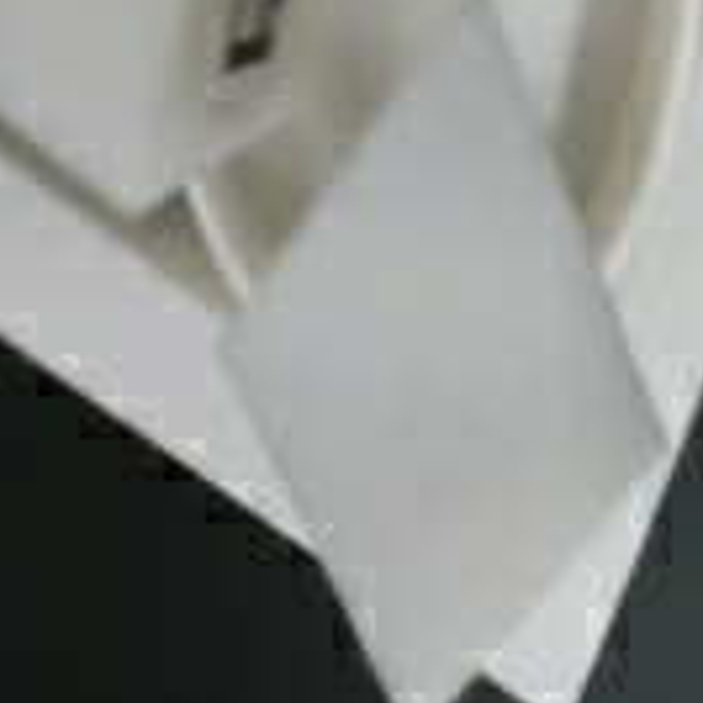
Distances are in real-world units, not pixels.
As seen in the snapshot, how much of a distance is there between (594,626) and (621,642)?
0.126 feet

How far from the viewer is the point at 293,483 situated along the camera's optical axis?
0.301ft

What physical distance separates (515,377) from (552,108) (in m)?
0.094

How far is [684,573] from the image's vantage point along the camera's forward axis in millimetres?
208

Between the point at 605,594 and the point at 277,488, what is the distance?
7.1cm

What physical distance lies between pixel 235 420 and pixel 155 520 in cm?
4.7

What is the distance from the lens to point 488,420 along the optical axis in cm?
8.9

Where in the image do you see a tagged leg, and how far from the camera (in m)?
(76, 18), 0.093 m

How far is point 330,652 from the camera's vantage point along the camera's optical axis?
214 mm

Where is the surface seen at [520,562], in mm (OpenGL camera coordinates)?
(19, -13, -92)

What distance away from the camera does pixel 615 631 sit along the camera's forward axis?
0.694 feet

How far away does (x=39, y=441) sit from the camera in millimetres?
203

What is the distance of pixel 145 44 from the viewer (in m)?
0.093

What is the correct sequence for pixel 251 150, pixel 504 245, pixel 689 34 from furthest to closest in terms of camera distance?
pixel 251 150 → pixel 689 34 → pixel 504 245

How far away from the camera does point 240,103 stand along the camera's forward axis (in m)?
0.124

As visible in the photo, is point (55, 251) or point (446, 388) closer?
point (446, 388)

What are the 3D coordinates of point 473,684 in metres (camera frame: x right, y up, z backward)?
(0.032, -0.049, -0.216)

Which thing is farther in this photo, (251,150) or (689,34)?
(251,150)
